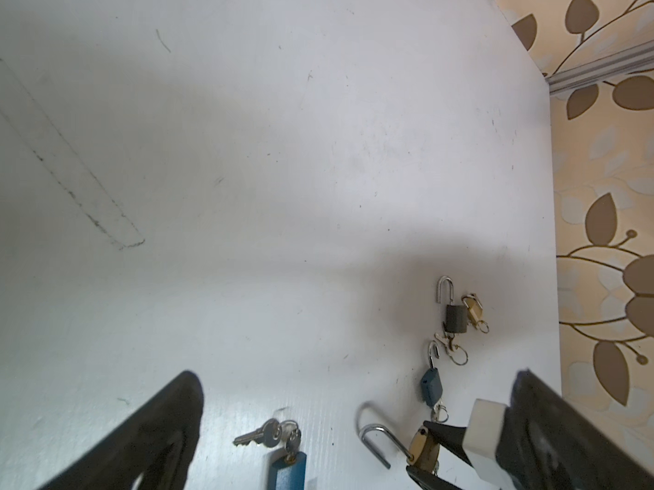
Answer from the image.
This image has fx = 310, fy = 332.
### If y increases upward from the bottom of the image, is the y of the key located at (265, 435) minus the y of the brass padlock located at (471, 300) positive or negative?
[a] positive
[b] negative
[b] negative

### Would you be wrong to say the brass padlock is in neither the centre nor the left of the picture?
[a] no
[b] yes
[a] no

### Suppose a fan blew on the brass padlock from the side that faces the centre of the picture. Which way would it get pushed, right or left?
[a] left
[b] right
[b] right

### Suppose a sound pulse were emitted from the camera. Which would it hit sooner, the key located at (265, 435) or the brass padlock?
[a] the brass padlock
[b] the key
[b] the key

